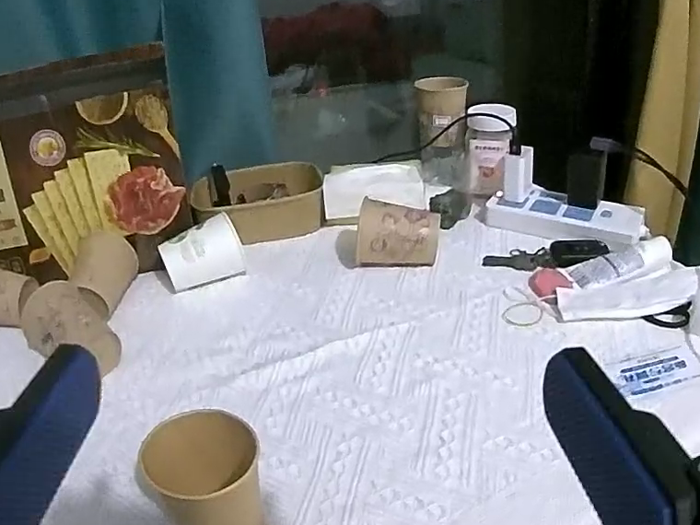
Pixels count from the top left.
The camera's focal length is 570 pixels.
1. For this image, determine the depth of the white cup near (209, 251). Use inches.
roughly 23.5 inches
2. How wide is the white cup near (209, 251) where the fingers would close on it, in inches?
roughly 3.4 inches
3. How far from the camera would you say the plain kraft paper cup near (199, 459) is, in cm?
roughly 32.9 centimetres
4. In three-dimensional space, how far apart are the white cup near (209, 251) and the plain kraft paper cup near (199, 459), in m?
roughly 0.290 metres
